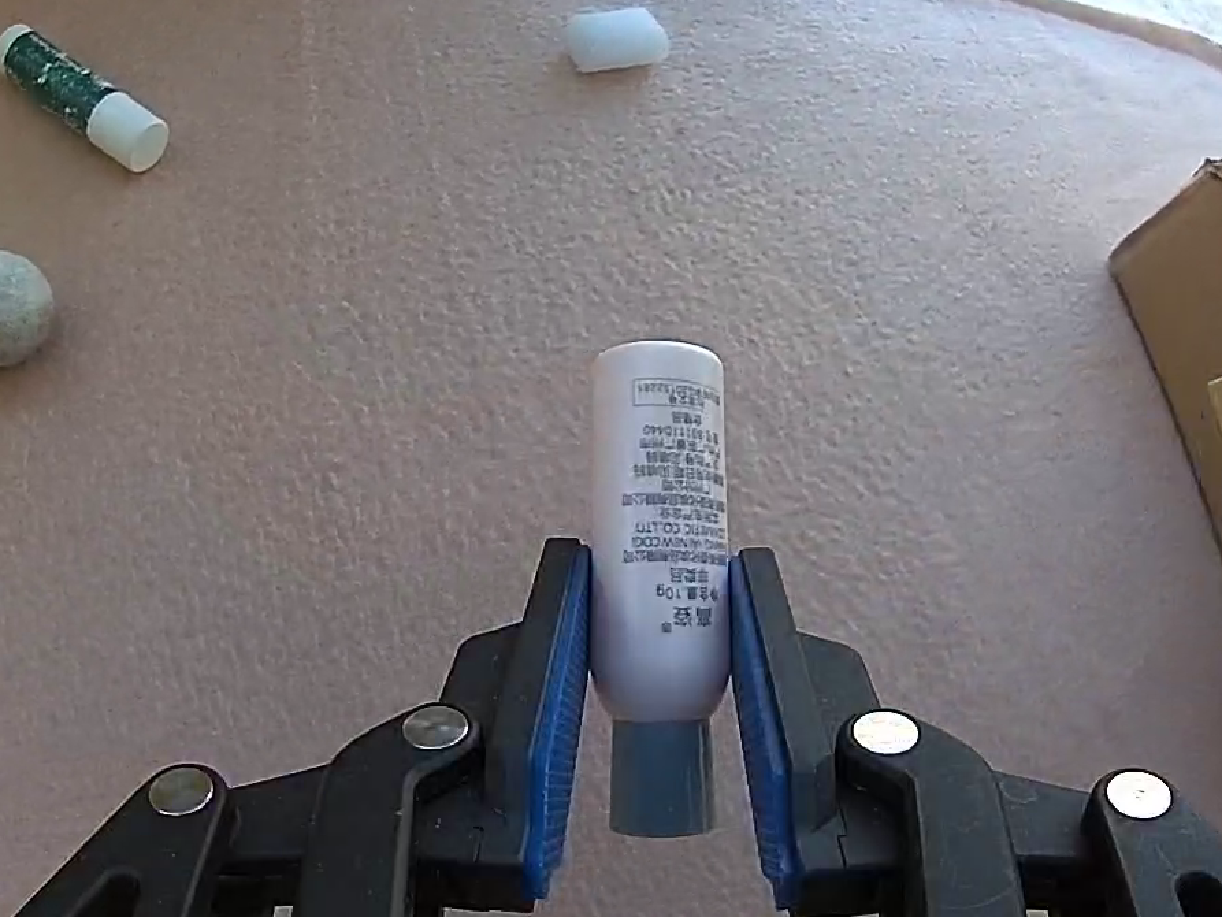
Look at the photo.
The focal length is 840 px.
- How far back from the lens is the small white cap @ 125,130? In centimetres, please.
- The small white cap @ 125,130 sits about 18.0 centimetres away.
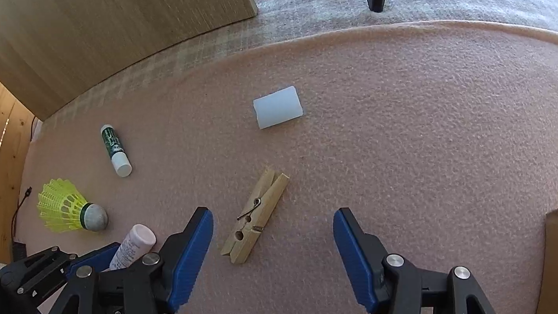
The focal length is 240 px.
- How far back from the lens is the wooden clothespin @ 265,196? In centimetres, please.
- The wooden clothespin @ 265,196 sits about 13.3 centimetres away.
